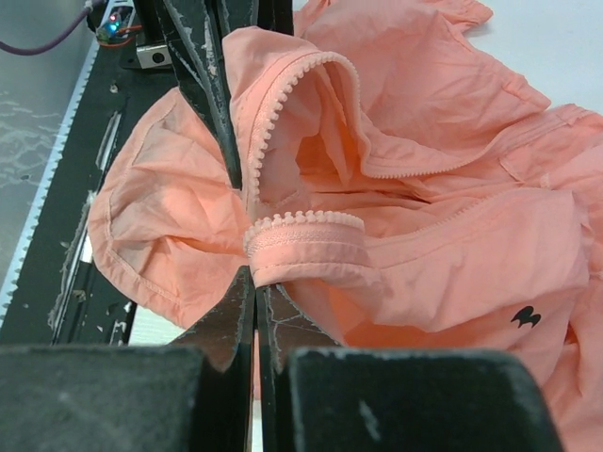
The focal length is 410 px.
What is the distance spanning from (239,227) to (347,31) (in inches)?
7.19

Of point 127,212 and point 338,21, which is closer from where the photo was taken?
point 338,21

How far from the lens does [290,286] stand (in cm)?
12.5

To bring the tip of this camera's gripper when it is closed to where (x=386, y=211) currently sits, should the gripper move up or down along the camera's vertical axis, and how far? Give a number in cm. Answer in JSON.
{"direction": "up", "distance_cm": 2.9}

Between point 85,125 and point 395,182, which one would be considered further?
point 85,125

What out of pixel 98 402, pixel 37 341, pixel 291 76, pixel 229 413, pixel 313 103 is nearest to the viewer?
pixel 98 402

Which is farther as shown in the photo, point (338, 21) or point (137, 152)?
point (137, 152)

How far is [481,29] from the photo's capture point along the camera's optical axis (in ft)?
1.506

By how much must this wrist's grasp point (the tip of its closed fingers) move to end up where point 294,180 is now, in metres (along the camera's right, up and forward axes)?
(0.014, 0.036, 0.019)

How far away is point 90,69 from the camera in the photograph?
445 millimetres

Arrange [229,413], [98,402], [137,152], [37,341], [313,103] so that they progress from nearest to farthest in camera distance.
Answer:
[98,402] → [229,413] → [313,103] → [37,341] → [137,152]

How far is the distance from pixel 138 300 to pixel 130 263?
0.120 feet

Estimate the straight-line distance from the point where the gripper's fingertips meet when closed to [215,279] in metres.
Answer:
0.186

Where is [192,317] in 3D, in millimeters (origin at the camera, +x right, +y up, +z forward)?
(-86, -72, 313)

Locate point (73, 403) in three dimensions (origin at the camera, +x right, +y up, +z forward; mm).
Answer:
(-18, -14, 30)

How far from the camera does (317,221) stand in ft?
0.418

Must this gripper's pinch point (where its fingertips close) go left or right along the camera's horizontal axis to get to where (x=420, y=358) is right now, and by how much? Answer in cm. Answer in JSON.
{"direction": "right", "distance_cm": 2.7}

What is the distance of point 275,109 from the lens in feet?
0.448

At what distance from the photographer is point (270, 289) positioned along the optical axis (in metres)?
0.114

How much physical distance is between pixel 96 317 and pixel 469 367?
0.364m

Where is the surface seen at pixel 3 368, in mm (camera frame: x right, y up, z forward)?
(-24, -12, 31)

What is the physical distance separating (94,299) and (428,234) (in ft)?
0.915

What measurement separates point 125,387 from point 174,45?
0.184 metres

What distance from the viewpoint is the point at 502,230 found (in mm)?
252

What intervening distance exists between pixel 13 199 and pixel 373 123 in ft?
1.162

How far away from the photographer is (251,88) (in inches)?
5.65

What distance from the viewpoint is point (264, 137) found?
13.7cm
